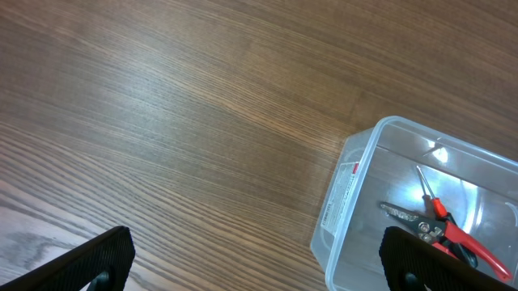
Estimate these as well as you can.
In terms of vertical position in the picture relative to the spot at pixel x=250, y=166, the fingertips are further down.
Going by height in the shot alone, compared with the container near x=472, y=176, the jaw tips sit lower.
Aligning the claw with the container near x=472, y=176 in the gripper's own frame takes 29.3 centimetres to the right and 12.3 centimetres down.
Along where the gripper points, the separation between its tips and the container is 23.3 centimetres.
